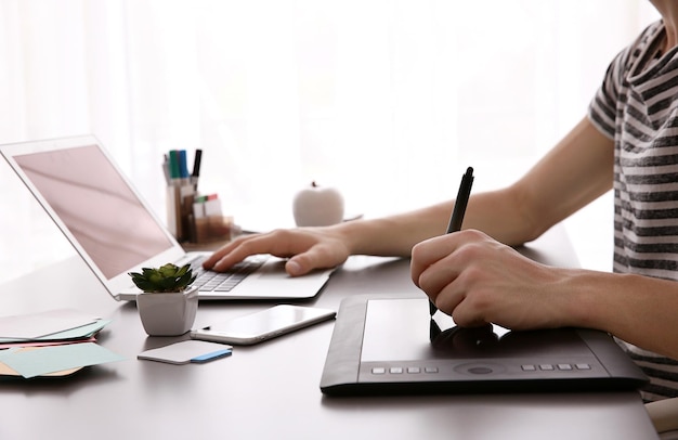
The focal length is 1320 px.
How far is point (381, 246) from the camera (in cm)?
164.6
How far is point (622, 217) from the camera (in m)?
1.685
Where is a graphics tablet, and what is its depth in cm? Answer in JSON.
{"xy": [464, 356], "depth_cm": 111.0}
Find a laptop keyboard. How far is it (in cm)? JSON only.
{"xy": [224, 276], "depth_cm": 152.3}
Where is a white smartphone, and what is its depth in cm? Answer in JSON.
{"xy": [263, 324], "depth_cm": 126.4}
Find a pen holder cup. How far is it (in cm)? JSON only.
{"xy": [193, 220], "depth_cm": 184.6}
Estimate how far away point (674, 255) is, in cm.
152.8
